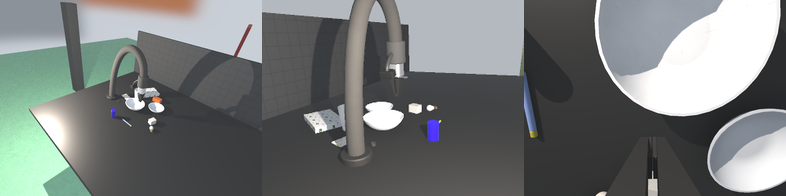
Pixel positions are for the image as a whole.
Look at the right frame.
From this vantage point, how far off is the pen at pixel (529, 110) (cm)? 20.5 centimetres
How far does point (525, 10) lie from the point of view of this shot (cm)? 17.2 centimetres
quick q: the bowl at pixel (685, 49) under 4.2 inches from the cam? no
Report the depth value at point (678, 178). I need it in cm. 6.5 centimetres
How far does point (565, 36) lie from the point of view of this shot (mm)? 182 millimetres
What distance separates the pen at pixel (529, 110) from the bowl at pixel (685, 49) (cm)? 20.0 centimetres
